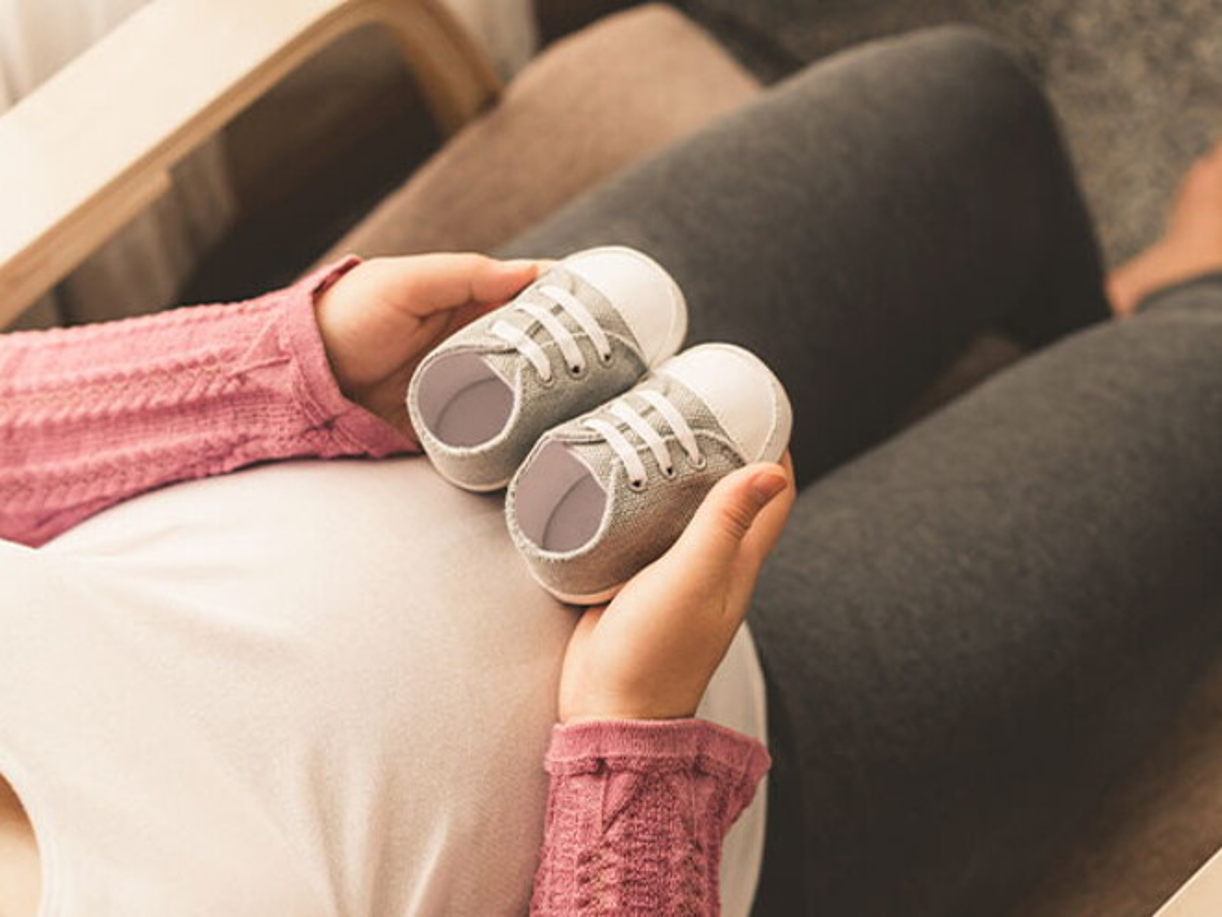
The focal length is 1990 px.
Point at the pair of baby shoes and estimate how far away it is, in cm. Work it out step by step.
Location: (593, 417)
Endpoints: (408, 410), (789, 425)
Span in the image = √((789 − 408)² + (425 − 410)²) = 381 px
True span ≈ 14.1 cm
Depth = focal length × true span / span in the image = 1990 × 14.1 / 381 = 73.6 cm
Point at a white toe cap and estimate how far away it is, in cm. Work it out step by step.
Location: (737, 397)
Endpoints: (689, 349), (785, 445)
Span in the image = √((785 − 689)² + (445 − 349)²) = 136 px
True span ≈ 5.0 cm
Depth = focal length × true span / span in the image = 1990 × 5.0 / 136 = 73.2 cm
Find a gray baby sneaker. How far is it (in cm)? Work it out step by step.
Location: (643, 467)
Endpoints: (528, 560), (769, 371)
Span in the image = √((769 − 528)² + (560 − 371)²) = 306 px
True span ≈ 11.1 cm
Depth = focal length × true span / span in the image = 1990 × 11.1 / 306 = 72.2 cm
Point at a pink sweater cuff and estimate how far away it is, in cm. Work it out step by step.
Location: (656, 747)
Endpoints: (552, 743), (767, 753)
Span in the image = √((767 − 552)² + (753 − 743)²) = 215 px
True span ≈ 7.5 cm
Depth = focal length × true span / span in the image = 1990 × 7.5 / 215 = 69.4 cm
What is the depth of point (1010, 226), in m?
0.934
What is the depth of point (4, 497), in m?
0.775
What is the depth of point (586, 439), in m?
0.723
